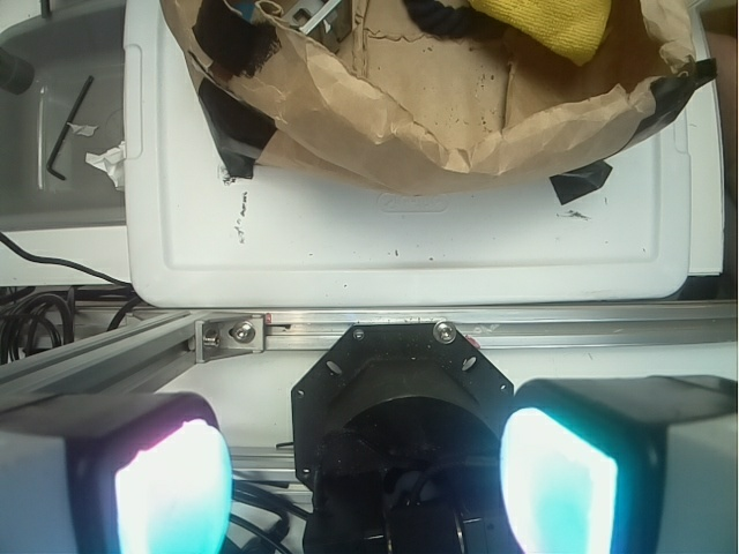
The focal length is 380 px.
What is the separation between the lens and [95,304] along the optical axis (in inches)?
11.89

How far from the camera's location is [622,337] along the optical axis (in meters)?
0.273

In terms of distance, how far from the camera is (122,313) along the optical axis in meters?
0.299

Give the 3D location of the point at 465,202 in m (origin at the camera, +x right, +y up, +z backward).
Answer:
(0.083, 0.058, -0.274)

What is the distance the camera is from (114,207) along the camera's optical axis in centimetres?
30.1

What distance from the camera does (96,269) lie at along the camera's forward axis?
302 mm

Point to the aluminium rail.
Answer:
[310,329]

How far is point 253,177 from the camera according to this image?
10.96 inches

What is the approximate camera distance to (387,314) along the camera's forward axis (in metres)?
0.277

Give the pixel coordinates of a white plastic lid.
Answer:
[405, 242]

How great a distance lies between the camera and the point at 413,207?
0.276m
